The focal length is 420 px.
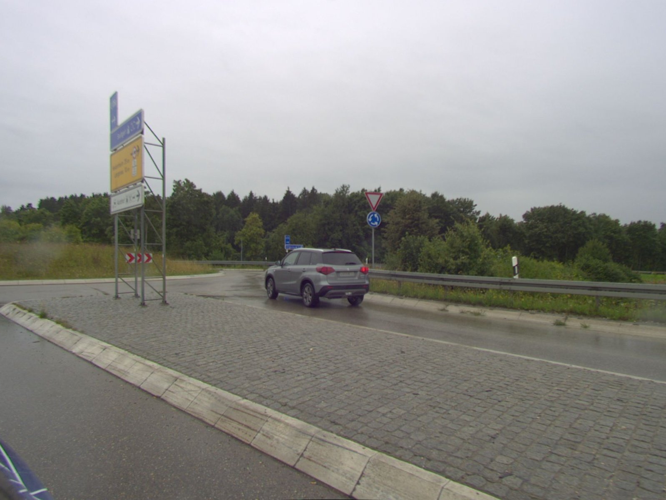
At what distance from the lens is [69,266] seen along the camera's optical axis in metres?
20.8

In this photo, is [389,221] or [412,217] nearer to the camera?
[412,217]

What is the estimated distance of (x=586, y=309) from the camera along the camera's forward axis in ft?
30.8

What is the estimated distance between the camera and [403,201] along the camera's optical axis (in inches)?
1217

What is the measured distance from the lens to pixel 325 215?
201 feet

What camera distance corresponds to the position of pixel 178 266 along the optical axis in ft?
86.3

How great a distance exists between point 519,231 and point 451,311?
7394 cm

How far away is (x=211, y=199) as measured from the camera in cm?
5806

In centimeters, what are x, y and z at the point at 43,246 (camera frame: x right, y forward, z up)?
(-1520, 2182, 19)

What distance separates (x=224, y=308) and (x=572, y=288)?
25.8 feet

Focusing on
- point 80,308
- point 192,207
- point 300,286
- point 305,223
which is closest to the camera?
point 80,308

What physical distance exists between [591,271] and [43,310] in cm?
5678

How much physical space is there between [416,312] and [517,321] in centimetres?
325

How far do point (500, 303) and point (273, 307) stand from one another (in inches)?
233

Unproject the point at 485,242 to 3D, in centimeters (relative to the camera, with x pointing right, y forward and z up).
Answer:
(632, 1710, 32)

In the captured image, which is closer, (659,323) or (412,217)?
(659,323)

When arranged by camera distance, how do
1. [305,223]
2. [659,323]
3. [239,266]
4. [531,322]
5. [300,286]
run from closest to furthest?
[659,323] → [531,322] → [300,286] → [239,266] → [305,223]

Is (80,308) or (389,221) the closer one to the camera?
(80,308)

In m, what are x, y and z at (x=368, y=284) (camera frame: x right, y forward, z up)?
(0.98, 11.45, -0.92)

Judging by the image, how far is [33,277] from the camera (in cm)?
1830

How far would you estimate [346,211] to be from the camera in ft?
212

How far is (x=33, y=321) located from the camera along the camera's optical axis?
7.88 meters

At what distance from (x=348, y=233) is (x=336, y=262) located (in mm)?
51063
